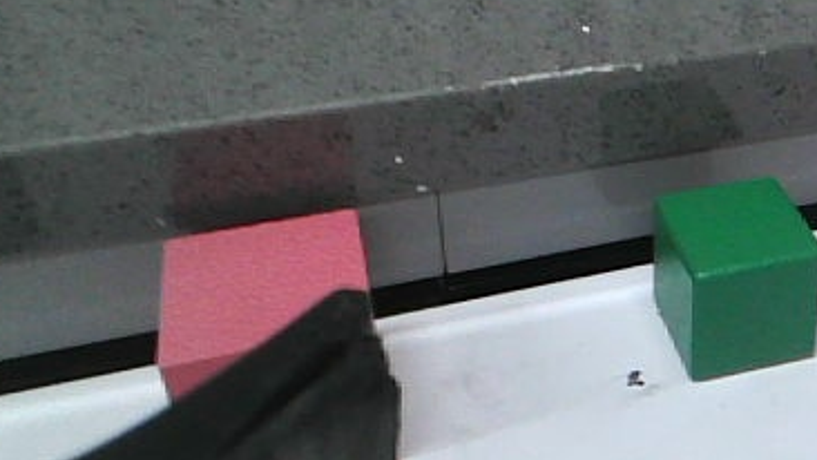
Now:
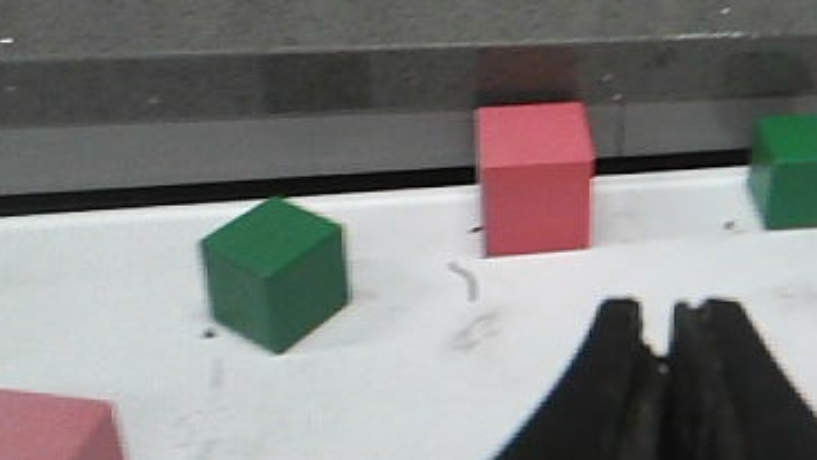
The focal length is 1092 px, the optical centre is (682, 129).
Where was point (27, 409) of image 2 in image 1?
out of view
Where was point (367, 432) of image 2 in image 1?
out of view
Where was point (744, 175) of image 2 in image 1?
[650, 282]
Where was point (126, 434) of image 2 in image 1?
out of view
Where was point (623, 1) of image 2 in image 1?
[420, 26]
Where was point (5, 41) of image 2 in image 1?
out of view
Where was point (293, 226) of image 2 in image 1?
out of view
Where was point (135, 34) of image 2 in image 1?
out of view
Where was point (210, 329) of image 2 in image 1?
out of view
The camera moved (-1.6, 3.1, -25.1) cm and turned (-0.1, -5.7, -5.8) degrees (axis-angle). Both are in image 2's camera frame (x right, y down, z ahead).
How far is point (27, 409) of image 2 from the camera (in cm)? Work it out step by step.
In image 1: out of view, so can't triangulate
Depth ≈ 41.1 cm
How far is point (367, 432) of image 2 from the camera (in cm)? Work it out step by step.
In image 1: out of view, so can't triangulate
Depth ≈ 49.2 cm
